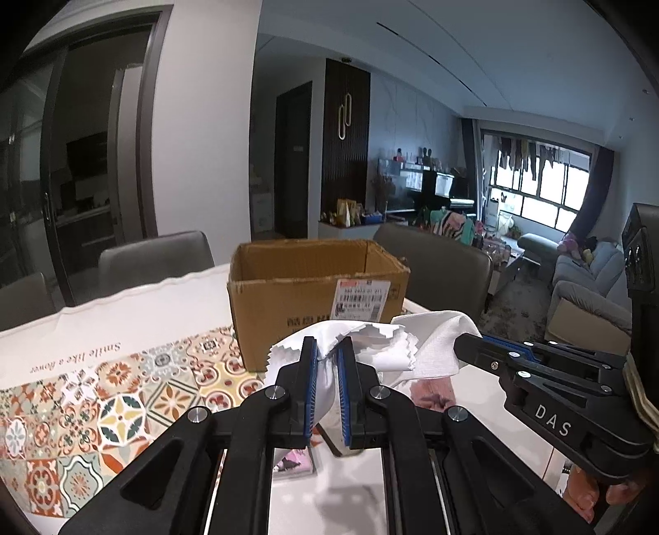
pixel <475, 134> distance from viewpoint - 3.59 metres
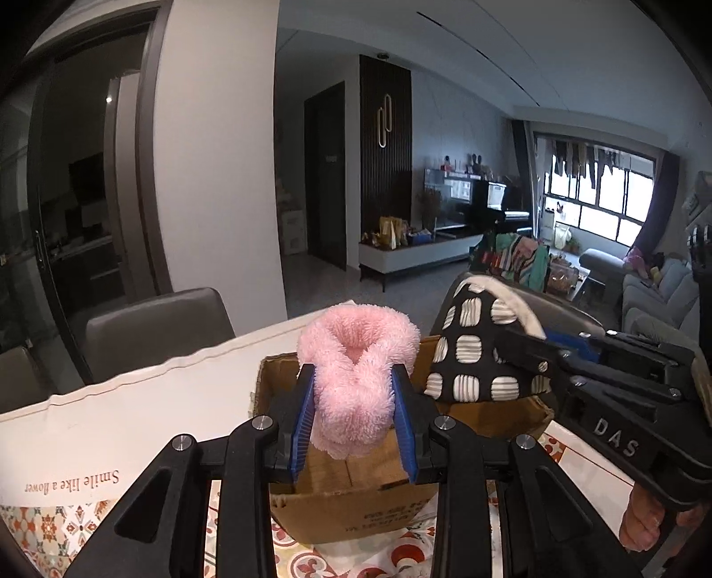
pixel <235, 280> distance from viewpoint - 1.31 metres
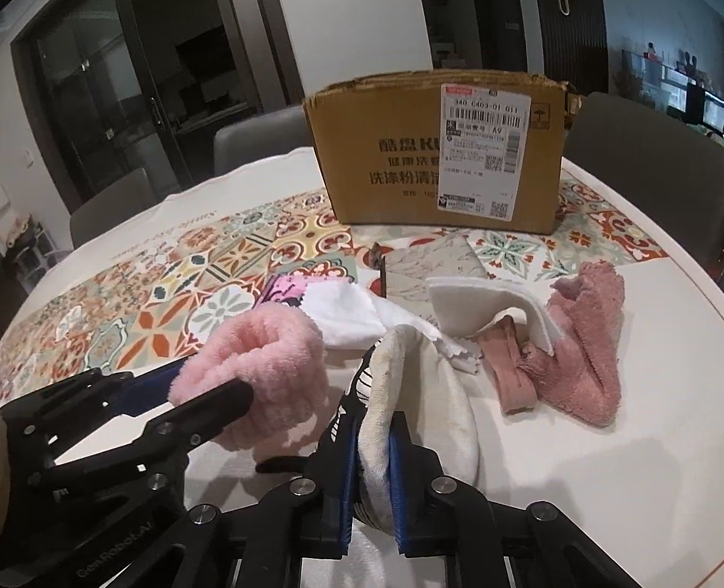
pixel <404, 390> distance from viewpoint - 0.12 metres
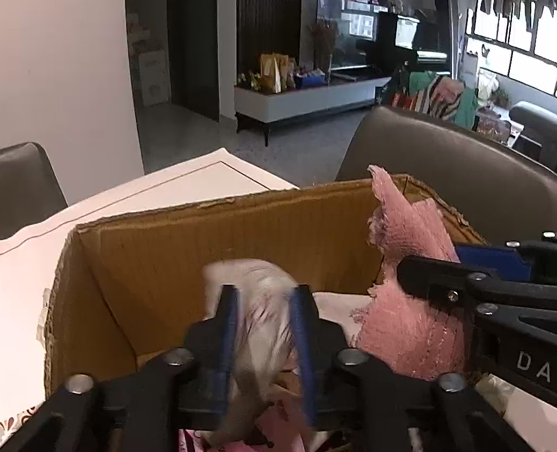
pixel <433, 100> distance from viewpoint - 1.12 metres
